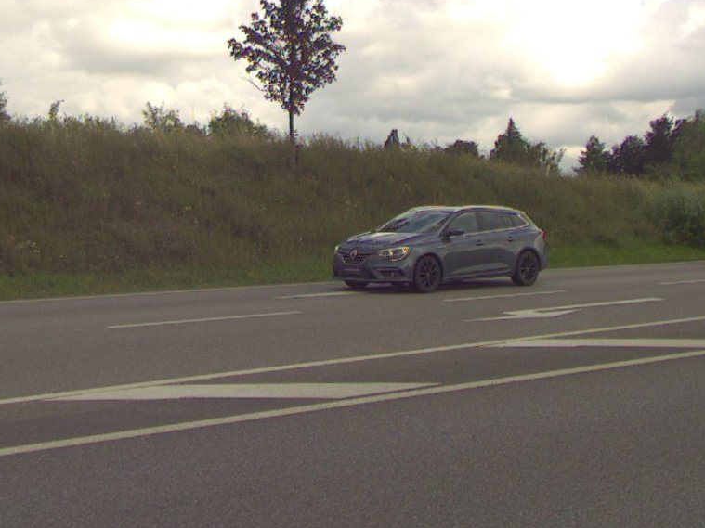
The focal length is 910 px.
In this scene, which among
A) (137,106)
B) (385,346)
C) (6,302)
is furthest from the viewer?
(137,106)

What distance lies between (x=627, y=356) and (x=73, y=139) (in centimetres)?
1681

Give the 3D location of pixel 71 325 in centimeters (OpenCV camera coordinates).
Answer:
(-316, 70, 1005)

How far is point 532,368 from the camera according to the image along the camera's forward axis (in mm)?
8214

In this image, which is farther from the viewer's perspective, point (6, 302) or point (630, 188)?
point (630, 188)

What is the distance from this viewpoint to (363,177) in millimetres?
27804

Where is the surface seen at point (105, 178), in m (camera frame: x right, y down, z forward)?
(-5.80, -1.90, 20.97)

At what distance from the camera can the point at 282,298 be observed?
1357 centimetres

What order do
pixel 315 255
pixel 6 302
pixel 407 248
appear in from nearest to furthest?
pixel 6 302, pixel 407 248, pixel 315 255

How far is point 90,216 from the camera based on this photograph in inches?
781

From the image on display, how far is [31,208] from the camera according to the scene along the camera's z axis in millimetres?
19118

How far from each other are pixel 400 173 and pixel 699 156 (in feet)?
117

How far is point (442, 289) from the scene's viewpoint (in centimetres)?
1501

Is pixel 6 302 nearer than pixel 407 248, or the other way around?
pixel 6 302

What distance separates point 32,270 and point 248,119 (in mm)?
15939

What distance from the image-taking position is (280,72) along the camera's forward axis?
2562 centimetres

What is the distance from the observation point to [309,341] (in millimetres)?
9389

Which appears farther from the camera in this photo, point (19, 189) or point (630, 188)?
point (630, 188)

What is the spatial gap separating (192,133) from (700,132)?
4497cm

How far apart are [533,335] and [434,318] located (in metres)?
1.48

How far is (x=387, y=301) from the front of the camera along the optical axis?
13.4 meters

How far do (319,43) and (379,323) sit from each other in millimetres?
16367

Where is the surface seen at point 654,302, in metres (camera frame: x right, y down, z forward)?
(3.94, 0.46, 13.61)
